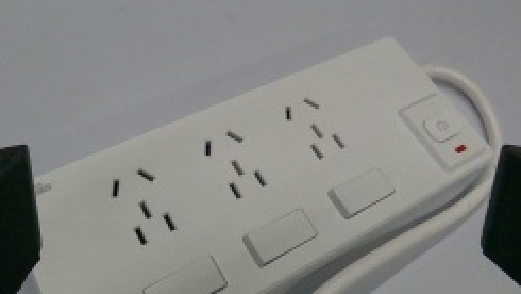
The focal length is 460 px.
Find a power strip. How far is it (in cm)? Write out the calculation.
Position in the image: (205, 211)
Edges: (200, 113), (291, 281)
Size in pixels = √((291 − 200)² + (281 − 113)²) = 191 px
Actual size ≈ 8.6 cm
Distance = focal length × actual size ÷ size in pixels = 460 × 8.6 ÷ 191 = 20.7 cm
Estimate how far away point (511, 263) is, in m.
0.086
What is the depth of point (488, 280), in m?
0.217
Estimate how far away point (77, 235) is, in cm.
18.2
